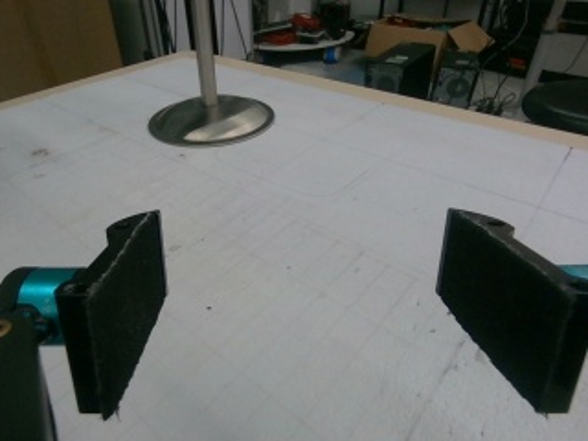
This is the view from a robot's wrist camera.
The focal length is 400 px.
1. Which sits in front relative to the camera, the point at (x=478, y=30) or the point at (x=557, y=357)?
The point at (x=557, y=357).
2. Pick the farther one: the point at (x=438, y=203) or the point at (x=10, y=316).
The point at (x=438, y=203).
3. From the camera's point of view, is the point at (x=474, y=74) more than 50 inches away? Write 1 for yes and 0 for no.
1
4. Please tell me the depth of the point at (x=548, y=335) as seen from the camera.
2.7 inches.
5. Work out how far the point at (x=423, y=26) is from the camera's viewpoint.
111.6 inches.
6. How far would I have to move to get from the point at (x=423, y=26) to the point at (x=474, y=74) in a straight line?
53.1 inches.
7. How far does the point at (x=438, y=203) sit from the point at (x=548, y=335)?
10.8 inches.
